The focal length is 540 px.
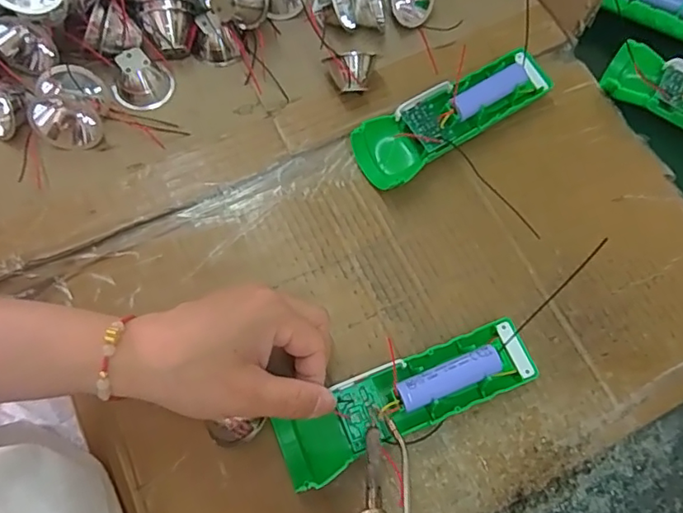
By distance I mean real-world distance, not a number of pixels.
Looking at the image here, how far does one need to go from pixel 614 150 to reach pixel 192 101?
0.312 m

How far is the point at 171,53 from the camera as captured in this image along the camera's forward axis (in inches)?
15.91

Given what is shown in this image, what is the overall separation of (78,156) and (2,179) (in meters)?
0.047

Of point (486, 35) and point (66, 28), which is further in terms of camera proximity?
point (486, 35)

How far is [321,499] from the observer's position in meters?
0.318

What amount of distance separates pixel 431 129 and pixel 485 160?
0.170ft

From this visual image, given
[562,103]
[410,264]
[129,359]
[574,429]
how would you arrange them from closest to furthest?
[129,359]
[574,429]
[410,264]
[562,103]

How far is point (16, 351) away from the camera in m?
0.255

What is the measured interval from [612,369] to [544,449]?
0.227 feet

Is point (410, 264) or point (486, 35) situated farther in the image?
point (486, 35)

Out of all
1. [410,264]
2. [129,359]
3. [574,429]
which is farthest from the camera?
[410,264]

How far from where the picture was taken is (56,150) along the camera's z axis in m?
0.372

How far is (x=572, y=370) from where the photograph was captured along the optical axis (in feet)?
1.120

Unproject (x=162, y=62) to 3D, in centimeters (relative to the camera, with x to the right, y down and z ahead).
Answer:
(-13.3, -14.4, 40.9)

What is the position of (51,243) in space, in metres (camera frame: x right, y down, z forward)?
(-0.184, -0.008, 0.351)

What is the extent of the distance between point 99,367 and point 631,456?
0.306m

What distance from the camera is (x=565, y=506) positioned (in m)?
0.316

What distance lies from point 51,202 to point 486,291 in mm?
292

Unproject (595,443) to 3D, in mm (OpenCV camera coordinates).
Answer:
(155, 114, 322)

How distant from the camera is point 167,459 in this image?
32.4 centimetres

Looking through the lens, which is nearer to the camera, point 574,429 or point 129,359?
point 129,359

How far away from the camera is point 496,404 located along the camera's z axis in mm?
335

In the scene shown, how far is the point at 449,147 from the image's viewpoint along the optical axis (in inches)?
14.75
